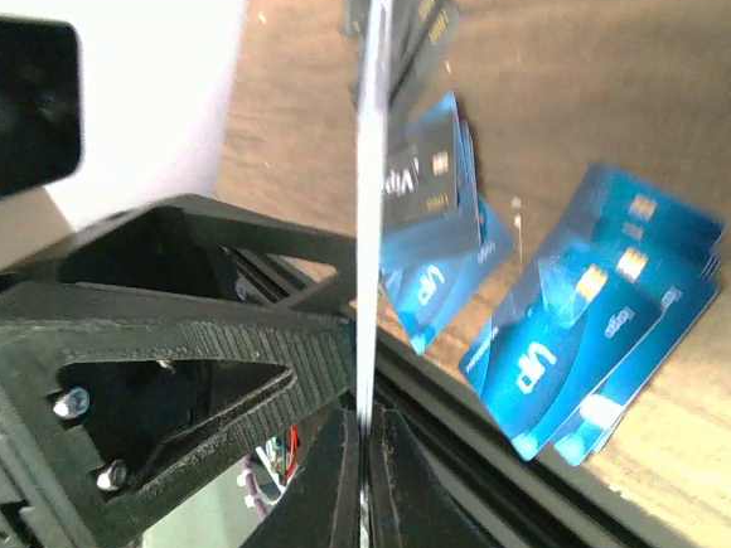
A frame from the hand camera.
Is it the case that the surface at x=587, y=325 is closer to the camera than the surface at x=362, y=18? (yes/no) Yes.
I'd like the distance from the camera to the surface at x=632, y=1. Roughly 185 millimeters.
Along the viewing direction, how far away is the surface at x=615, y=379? Roughly 180 millimeters.
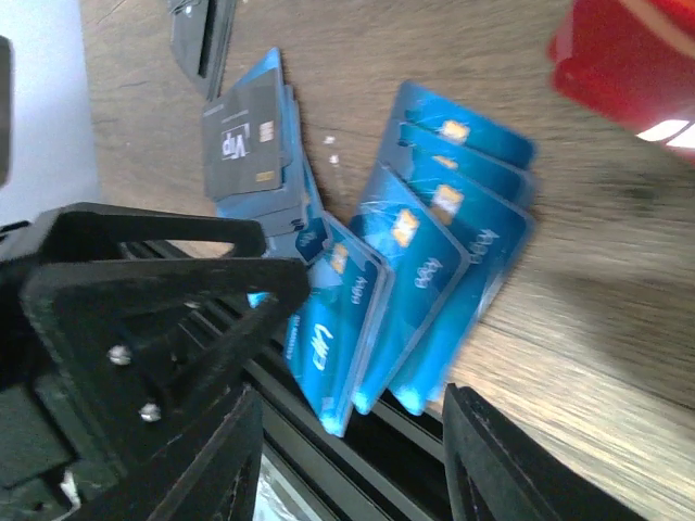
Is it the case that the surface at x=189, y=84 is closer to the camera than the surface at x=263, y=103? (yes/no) No.
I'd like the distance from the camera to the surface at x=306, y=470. Roughly 224 millimeters.
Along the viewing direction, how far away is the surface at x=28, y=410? Roughly 103 millimeters.
